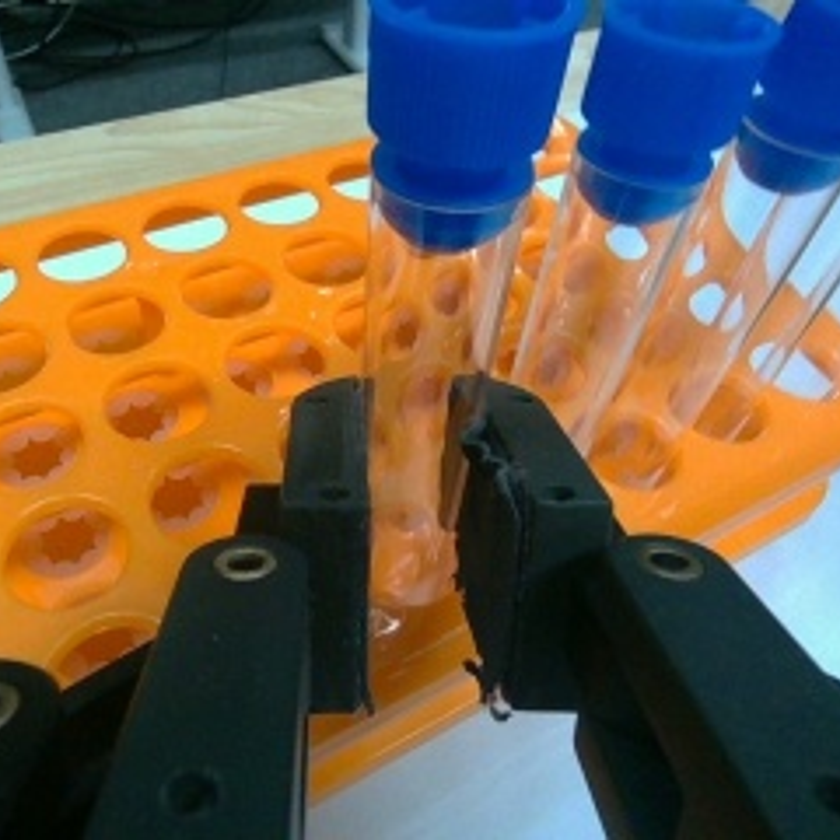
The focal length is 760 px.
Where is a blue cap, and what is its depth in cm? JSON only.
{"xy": [680, 47], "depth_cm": 6.7}
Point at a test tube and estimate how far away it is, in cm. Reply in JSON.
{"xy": [467, 54], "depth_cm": 4.9}
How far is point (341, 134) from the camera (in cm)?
32.9
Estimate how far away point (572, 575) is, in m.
0.075
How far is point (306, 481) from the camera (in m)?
0.079
